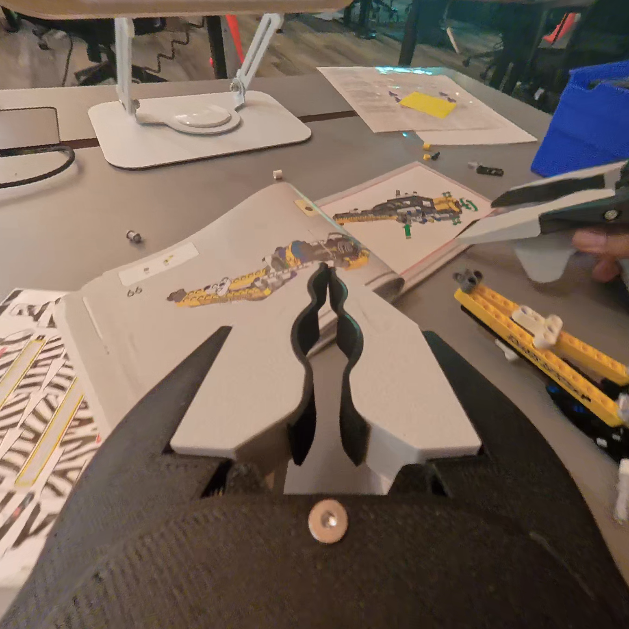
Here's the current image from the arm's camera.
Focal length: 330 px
true distance the point at 410,105 to the point at 559,439 = 0.501 m.
the point at 396,279 distance from viewpoint = 0.214 m.
the point at 447,289 compared to the point at 410,105, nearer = The point at 447,289.
the point at 396,279 distance from the point at 601,432 = 0.138 m.
depth at the point at 601,432 = 0.169 m.
real distance the point at 447,289 to the point at 488,30 = 5.612 m.
the point at 559,439 camera range = 0.182 m.
